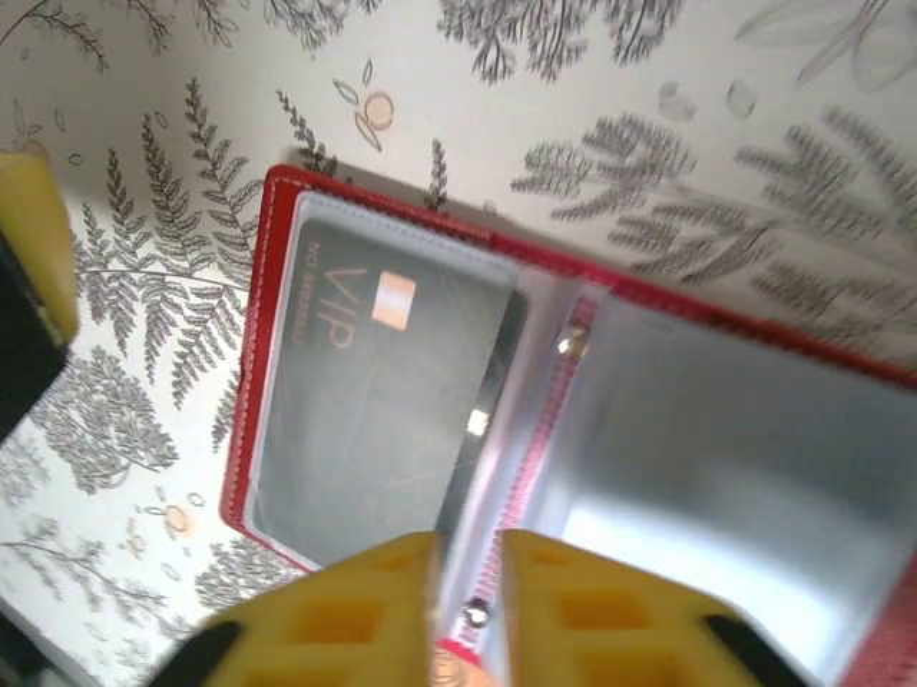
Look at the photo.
> If a grasp were aimed at the exact centre of this view, on which side of the small red folding wallet at (251, 358) would the gripper close, left or right?
Right.
> Trimming one side off the image so that the small red folding wallet at (251, 358) stays in, which side goes, the right or left?
Right.
